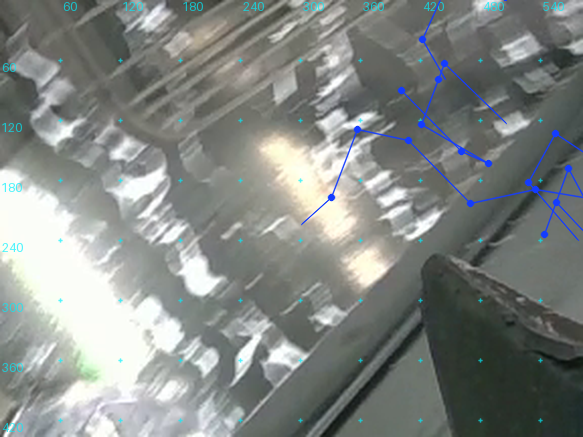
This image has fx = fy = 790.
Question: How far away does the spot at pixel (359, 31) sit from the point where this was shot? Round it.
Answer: 0.48 m or so.

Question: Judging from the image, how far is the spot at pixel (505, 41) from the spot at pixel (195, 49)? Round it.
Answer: That's roughly 0.23 m.

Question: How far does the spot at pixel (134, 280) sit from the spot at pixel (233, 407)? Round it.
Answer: roughly 0.09 m

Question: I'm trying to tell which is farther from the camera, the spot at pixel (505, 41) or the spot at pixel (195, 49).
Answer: My answer is the spot at pixel (505, 41).

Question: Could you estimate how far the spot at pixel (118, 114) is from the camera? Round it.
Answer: About 0.39 m from the camera.

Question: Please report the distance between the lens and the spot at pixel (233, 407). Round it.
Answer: Maybe 0.42 m.

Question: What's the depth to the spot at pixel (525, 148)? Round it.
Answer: 0.54 m or so.

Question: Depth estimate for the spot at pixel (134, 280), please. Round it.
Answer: Depth: 0.39 m.

